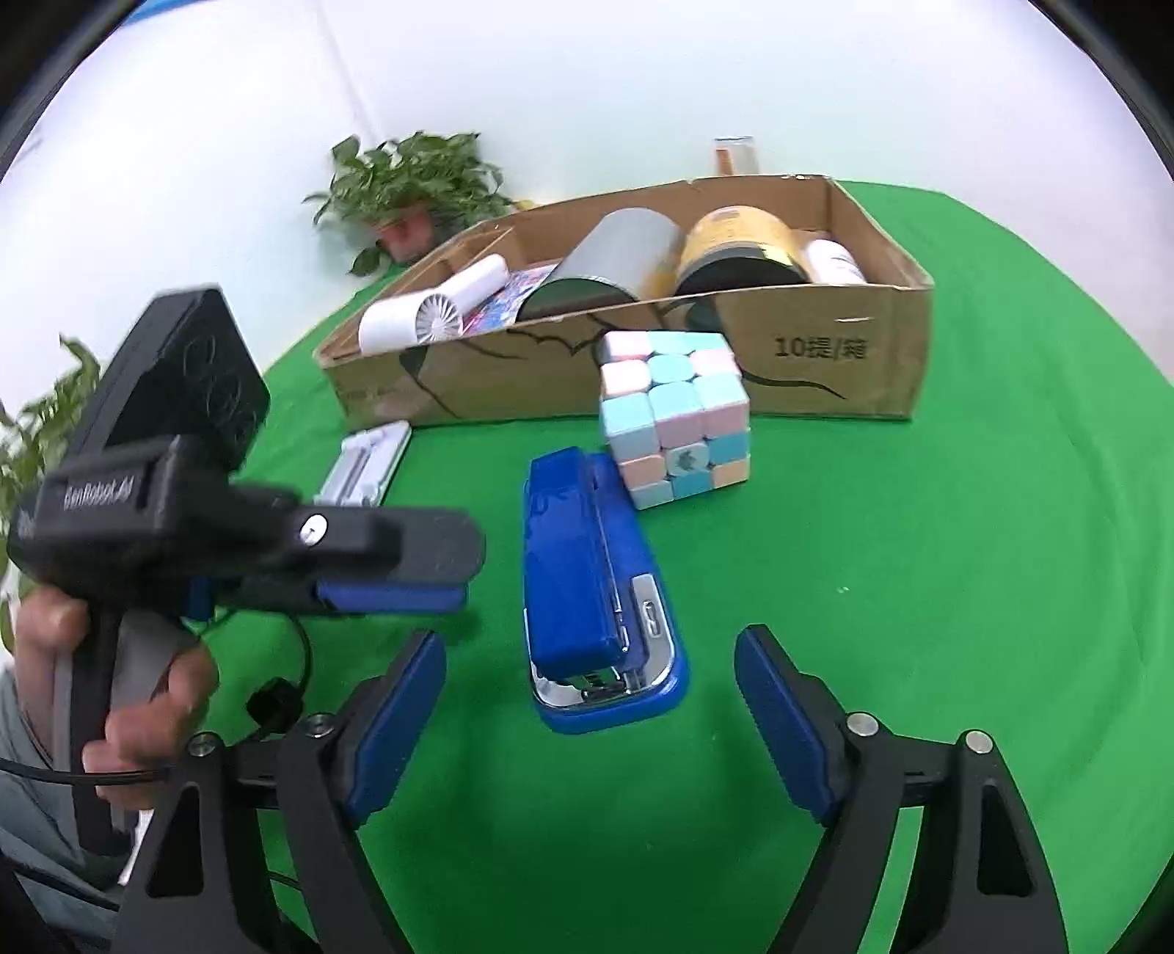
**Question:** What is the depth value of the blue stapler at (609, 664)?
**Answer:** 5.3 in.

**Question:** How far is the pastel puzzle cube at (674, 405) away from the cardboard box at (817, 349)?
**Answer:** 3.3 in.

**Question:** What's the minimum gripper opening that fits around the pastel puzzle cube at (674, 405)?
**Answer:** 2.5 in.

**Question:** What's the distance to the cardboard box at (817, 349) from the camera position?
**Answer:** 7.4 in.

